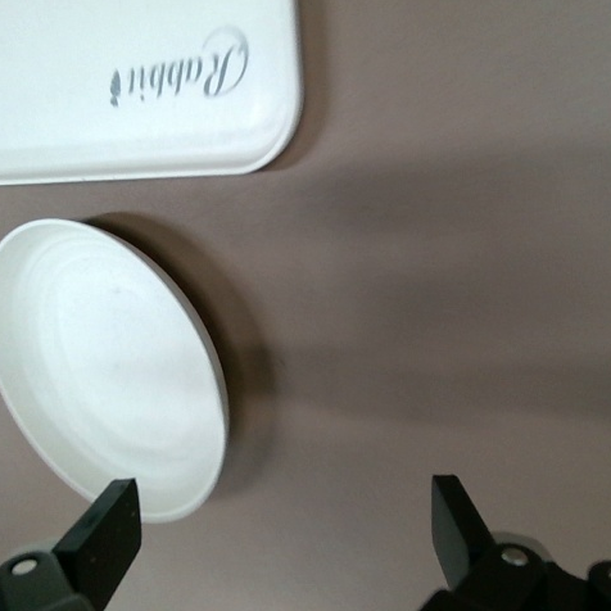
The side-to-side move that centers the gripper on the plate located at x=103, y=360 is five inches left.
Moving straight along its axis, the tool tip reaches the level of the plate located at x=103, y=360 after seven inches.
